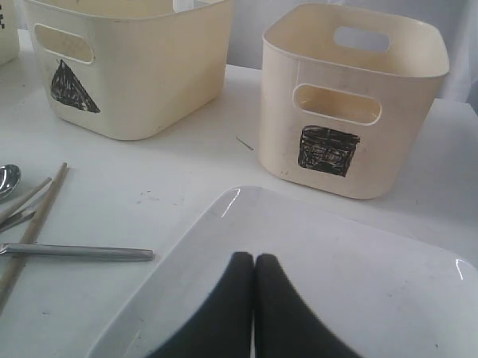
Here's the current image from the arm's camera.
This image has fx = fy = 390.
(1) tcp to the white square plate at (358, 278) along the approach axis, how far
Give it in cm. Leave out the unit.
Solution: 17.9
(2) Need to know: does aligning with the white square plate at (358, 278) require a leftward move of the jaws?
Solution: No
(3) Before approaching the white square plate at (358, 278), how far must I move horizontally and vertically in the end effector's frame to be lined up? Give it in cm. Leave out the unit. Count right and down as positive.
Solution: [9.1, 12.7]
